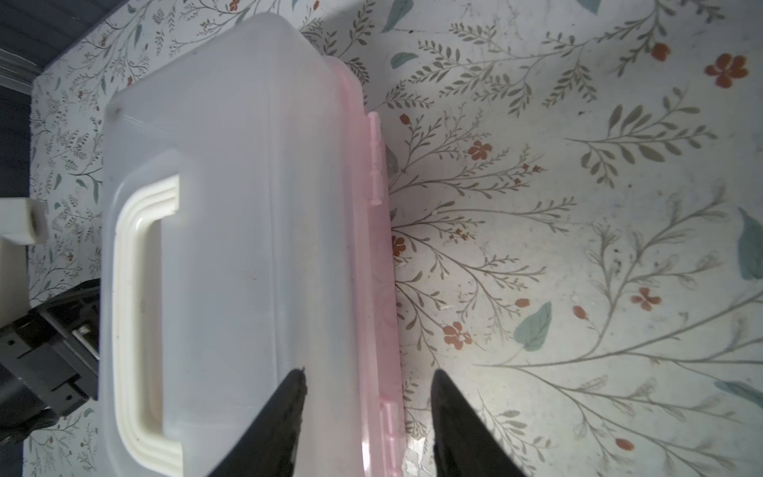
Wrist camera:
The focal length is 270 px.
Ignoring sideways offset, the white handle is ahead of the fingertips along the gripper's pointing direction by 0.8 centimeters.
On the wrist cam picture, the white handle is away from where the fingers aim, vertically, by 5.7 centimeters down.
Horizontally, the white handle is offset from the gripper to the left.
